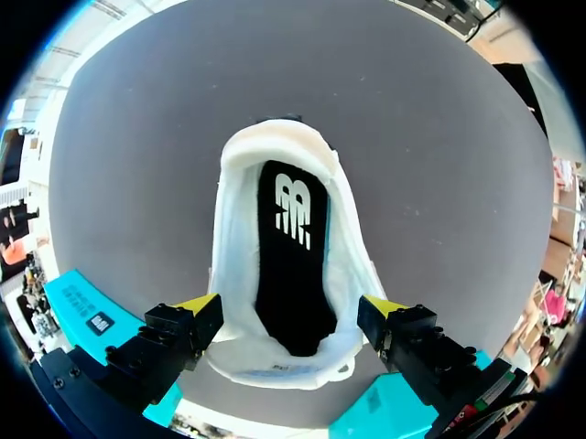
Of the surface at <266, 80> and the surface at <158, 241>, the lower depth value goes to the surface at <266, 80>.
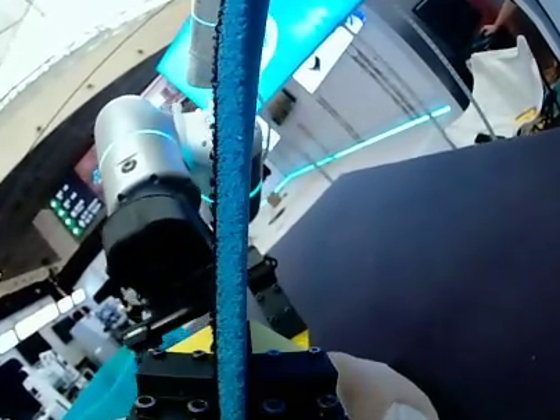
Of the surface at <119, 14> and the surface at <75, 126>, the lower depth value goes to the surface at <119, 14>.
